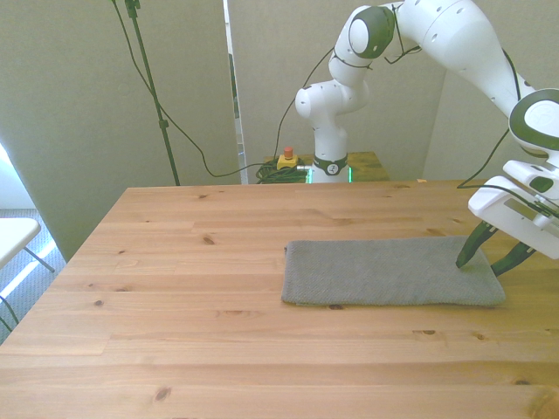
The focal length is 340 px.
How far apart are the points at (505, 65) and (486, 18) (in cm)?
10.2
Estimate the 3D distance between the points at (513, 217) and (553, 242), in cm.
9.4
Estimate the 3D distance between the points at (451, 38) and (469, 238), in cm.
36.4
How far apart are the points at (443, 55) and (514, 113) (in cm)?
17.3
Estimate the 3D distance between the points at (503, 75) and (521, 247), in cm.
33.1
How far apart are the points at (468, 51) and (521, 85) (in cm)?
12.8
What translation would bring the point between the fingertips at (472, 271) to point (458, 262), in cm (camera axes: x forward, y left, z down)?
-1.9, 3.5, -1.9
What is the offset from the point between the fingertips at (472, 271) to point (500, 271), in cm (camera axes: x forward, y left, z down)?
-1.2, -4.5, -0.2
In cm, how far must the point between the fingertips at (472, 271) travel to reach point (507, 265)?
5.8
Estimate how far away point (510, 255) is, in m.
0.619
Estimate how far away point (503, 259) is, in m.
0.628
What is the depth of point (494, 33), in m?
0.612
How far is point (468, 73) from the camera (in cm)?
66.1
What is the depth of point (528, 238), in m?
0.576
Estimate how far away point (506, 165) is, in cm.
56.3
